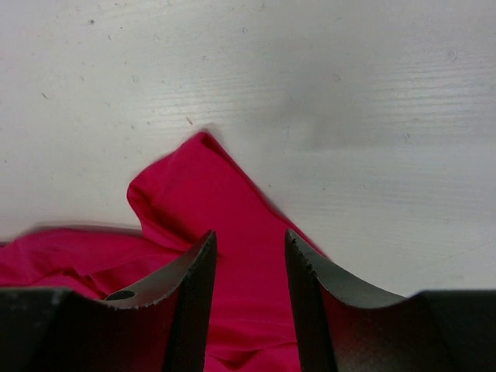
Does the cloth @ 195,191 appear on the left or right relative to the tool tip? Reply in plain English.
In this image, the cloth @ 195,191 sits on the gripper's left.
